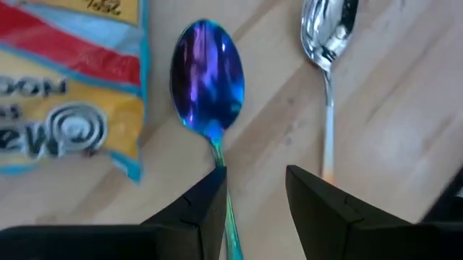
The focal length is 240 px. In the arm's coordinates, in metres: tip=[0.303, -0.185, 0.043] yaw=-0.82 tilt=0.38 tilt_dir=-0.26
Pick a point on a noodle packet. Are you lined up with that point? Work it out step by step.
Noodle packet: at (74, 50)
Going straight down, the gripper lands at: (226, 151)
Offset right in the image ≈ -0.071 m
Offset up in the image ≈ 0.054 m
Image right, in the arm's axes = (cos(yaw), sin(yaw)) = (cos(-0.82), sin(-0.82)) = (0.682, -0.731)
Image up, in the arm's axes = (-sin(yaw), cos(yaw)) = (0.731, 0.682)
Move = offset right · image right + offset up · image up = -0.071 · (0.682, -0.731) + 0.054 · (0.731, 0.682) = (-0.009, 0.089) m
Goal = tip + move = (0.303, -0.185) + (-0.009, 0.089) = (0.294, -0.096) m
Distance to move = √((-0.009)² + 0.089²) = 0.089 m
Lined up (within 0.02 m)? 0.089 ≥ 0.02, so no
